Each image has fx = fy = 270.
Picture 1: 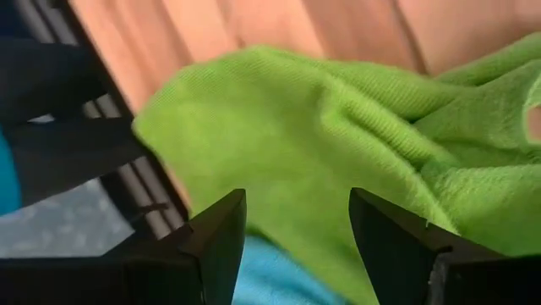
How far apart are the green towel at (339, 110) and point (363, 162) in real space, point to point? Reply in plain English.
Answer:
Around 2.9 cm, point to point.
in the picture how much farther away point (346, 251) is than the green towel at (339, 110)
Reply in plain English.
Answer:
Roughly 2.5 cm.
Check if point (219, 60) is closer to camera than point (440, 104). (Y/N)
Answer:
N
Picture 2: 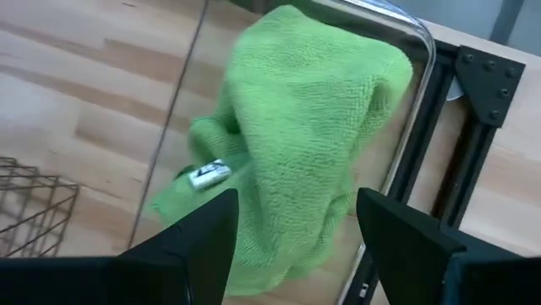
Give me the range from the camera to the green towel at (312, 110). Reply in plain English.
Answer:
Depth: 15.8 cm.
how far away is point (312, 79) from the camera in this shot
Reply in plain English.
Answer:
16.6 cm or so.
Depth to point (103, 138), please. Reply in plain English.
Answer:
29.4 cm or so.
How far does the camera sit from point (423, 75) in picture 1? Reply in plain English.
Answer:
13.5 cm, roughly.
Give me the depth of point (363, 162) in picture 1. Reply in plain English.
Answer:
Maybe 14.1 cm.
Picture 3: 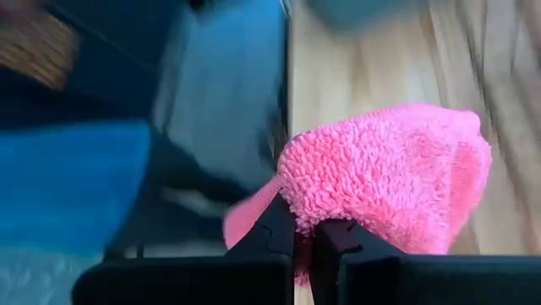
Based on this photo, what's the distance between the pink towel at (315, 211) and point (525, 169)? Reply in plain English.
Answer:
About 31.0 cm.
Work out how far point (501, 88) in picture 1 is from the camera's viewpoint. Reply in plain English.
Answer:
11.0 cm or so.
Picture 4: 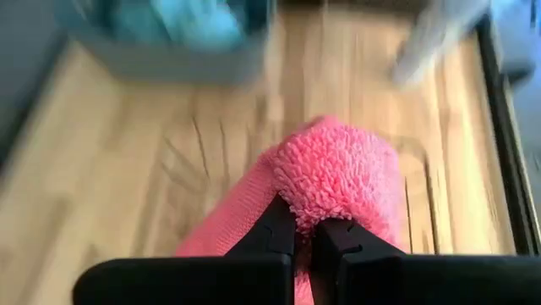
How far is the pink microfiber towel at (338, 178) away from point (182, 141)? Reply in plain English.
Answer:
It comes to 36.5 cm.
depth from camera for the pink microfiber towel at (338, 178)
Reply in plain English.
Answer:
I'd say 8.7 cm.
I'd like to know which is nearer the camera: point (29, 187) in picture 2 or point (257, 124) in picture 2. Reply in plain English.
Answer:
It looks like point (257, 124) in picture 2 is nearer.
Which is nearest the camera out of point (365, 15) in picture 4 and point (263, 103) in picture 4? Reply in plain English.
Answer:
The closer one is point (263, 103) in picture 4.
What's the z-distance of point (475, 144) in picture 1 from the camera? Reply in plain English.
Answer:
It's 12.3 cm away.
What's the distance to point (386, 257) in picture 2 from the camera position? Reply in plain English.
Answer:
I'd estimate 8.4 cm.
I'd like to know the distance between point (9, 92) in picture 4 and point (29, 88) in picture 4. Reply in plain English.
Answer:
The distance is about 2.7 cm.
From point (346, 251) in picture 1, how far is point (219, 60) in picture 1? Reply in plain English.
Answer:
Roughly 14.2 cm in a straight line.
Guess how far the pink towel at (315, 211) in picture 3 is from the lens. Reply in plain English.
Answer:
8.0 cm from the camera.
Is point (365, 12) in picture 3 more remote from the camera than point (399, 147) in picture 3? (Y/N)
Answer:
Y
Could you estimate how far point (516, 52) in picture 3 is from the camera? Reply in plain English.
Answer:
Around 30.7 cm.
